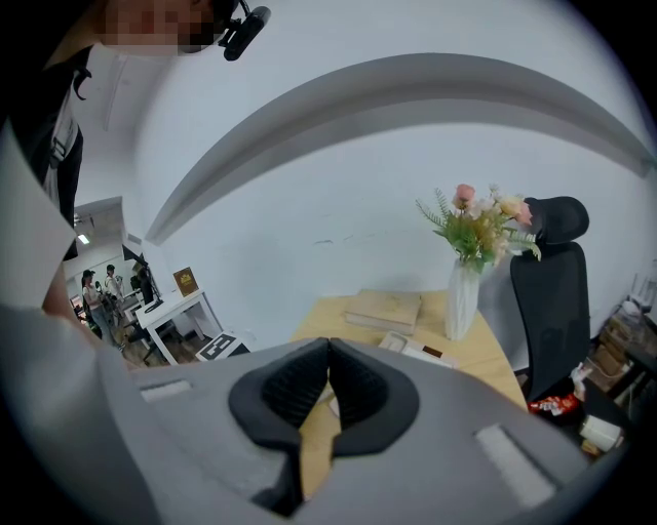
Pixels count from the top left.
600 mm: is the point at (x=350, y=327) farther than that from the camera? no
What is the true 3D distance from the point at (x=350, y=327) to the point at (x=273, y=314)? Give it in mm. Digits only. 581
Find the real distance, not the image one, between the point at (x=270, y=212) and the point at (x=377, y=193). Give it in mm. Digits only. 458
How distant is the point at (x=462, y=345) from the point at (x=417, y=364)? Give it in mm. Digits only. 400
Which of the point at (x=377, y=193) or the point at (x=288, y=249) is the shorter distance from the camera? point at (x=377, y=193)
